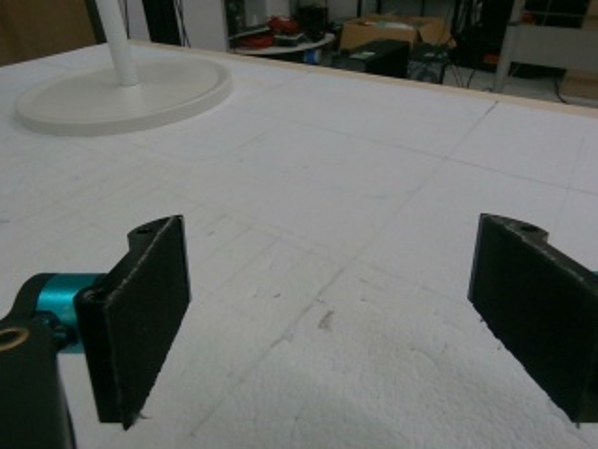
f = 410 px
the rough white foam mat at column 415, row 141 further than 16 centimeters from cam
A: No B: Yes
B
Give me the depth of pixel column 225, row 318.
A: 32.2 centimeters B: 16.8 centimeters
B
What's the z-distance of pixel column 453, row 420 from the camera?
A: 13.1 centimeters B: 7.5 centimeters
A
